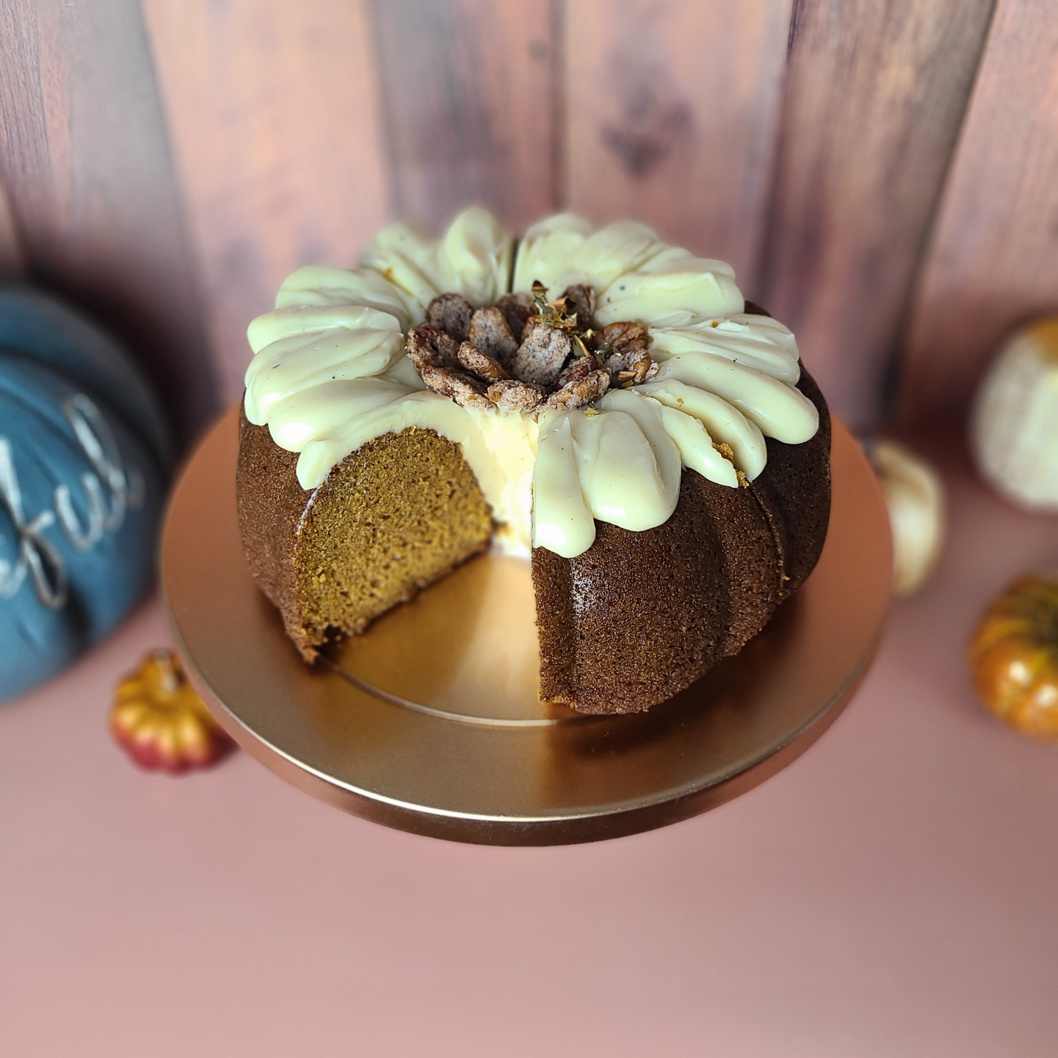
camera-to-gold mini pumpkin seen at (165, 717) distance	80 centimetres
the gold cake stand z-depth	65 centimetres
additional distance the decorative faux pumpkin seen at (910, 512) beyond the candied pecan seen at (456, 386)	24 centimetres
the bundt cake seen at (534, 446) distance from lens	64 centimetres
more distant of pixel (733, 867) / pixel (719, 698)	pixel (733, 867)
